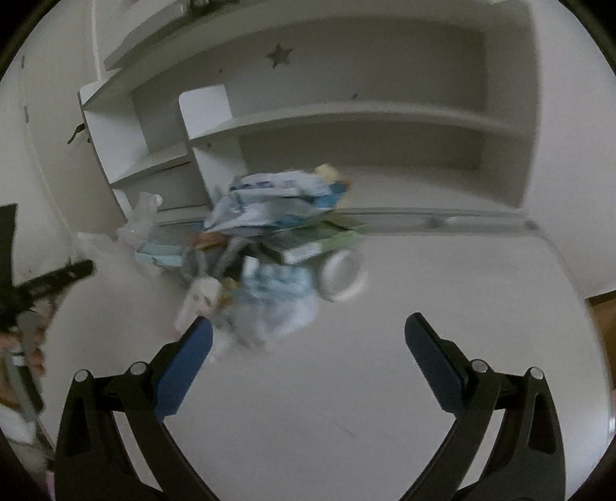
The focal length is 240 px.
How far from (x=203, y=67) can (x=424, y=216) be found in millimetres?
479

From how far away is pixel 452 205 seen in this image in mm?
298

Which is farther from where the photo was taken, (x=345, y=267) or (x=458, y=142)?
(x=458, y=142)

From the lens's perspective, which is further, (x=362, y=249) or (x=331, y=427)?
(x=362, y=249)

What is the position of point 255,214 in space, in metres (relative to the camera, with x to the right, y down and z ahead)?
(-0.055, -0.045, 0.248)

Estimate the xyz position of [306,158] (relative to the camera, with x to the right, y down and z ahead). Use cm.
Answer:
(0.2, -19.2, 43.8)

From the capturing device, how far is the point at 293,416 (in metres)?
0.14

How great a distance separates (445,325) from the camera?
6.90 inches

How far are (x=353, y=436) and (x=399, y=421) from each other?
0.112 feet

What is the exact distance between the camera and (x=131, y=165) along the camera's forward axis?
0.38 metres

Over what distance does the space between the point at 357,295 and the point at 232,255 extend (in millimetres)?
131

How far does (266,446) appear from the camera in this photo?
0.13 meters

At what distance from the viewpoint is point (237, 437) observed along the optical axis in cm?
13.3

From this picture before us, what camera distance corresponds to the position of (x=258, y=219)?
0.25 meters

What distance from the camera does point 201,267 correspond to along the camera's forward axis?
0.23 meters

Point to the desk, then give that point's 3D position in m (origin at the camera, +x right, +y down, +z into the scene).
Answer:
(385, 385), at (0.060, 0.098, 0.150)

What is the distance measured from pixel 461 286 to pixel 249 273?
8.30 inches

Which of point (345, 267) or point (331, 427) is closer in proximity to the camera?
point (331, 427)
